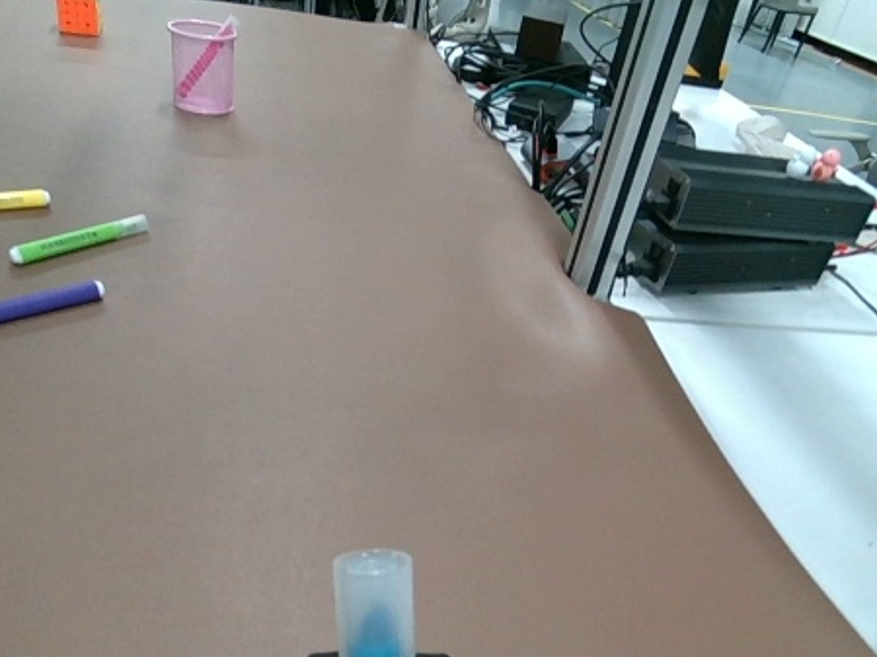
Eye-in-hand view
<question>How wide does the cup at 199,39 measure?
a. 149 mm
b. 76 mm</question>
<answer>b.</answer>
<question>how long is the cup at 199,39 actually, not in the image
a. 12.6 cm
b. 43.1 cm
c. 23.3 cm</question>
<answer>a.</answer>
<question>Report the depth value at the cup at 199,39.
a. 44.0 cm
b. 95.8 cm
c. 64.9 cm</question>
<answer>b.</answer>
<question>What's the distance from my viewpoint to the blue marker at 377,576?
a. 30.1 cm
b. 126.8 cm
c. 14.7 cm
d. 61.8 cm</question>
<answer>c.</answer>
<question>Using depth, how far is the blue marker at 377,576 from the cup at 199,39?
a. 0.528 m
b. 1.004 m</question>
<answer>b.</answer>
